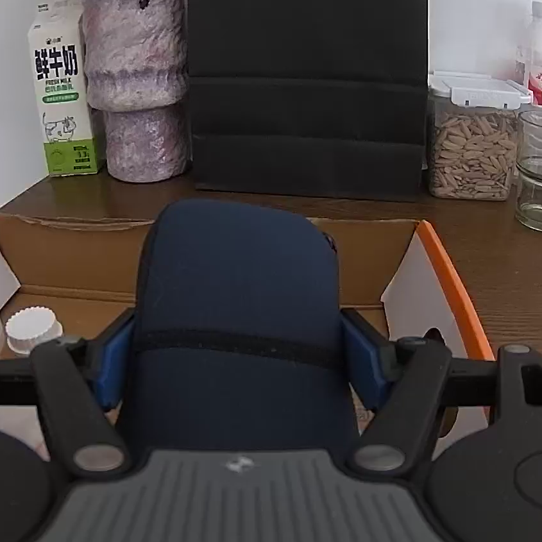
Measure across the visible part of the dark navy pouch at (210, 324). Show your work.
Physical span ≈ 5.8 cm
Edge pixels: (132, 327), (340, 321)
Span in pixels = √((340 − 132)² + (327 − 321)²) = 208 px
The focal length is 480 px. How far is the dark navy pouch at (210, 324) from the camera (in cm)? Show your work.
Distance = focal length × physical span ÷ span in pixels = 480 × 5.8 ÷ 208 = 13.4 cm
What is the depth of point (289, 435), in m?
0.103
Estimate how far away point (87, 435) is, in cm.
6.0
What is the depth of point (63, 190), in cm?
58.3
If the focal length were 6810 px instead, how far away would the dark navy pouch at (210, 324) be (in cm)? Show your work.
Distance = focal length × physical span ÷ span in pixels = 6810 × 5.8 ÷ 208 = 189.9 cm
